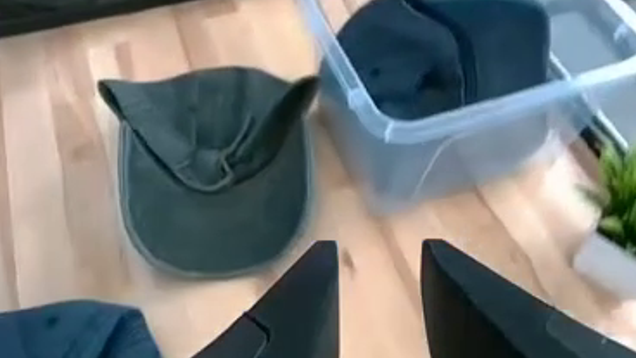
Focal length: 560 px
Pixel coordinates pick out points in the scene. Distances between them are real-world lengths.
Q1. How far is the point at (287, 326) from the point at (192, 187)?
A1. 429 millimetres

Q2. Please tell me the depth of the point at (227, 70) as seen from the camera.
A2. 567 millimetres

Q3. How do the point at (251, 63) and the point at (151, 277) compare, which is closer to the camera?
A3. the point at (151, 277)

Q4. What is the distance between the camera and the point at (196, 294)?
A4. 459 millimetres

